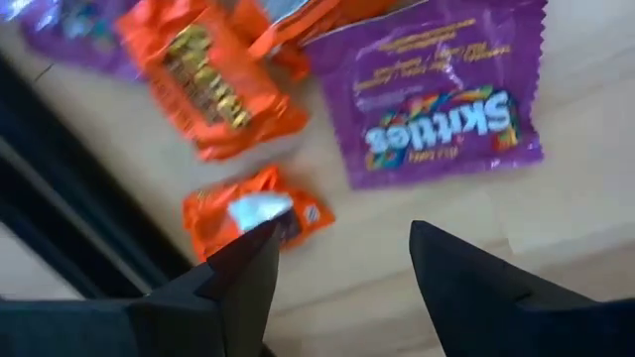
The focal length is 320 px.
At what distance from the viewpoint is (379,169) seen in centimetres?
15.1

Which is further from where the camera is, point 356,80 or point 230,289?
point 356,80

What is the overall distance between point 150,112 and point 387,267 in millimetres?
152

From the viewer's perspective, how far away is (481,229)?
0.162 metres

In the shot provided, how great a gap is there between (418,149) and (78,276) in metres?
0.224

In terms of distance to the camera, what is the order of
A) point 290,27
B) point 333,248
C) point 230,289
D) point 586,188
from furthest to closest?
point 333,248 > point 586,188 > point 290,27 > point 230,289

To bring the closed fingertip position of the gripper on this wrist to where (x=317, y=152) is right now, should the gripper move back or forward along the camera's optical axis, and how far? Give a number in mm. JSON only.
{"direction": "forward", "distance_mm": 48}

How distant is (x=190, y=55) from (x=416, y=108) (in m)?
0.095

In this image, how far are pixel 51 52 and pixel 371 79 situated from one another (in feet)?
0.509

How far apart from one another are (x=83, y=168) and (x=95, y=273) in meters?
0.076

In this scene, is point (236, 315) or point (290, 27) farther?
point (290, 27)

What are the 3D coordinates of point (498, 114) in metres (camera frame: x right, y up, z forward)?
(0.072, 0.027, 0.128)

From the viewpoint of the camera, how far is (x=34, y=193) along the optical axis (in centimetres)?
18.8

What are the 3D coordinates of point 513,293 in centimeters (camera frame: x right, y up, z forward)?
(3.7, -2.1, 6.1)

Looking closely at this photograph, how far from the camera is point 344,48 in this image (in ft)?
0.410

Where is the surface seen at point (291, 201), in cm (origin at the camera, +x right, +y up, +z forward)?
(-1.4, -1.0, 15.9)

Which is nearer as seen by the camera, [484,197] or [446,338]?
[446,338]

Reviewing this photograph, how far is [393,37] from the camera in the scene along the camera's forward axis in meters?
0.122

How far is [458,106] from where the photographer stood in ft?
0.425

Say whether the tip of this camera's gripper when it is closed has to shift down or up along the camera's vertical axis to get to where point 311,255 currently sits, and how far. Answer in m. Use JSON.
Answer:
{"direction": "down", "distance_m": 0.024}

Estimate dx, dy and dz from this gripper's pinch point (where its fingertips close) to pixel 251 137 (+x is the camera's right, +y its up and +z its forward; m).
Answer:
(-0.040, 0.038, 0.031)

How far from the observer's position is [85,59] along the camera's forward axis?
0.494ft

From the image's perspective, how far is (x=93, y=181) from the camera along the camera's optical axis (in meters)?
0.177

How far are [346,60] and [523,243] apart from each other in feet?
0.414

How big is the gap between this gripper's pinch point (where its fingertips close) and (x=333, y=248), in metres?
0.077

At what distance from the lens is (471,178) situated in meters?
0.150

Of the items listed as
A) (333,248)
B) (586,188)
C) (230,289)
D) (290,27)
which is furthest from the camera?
(333,248)
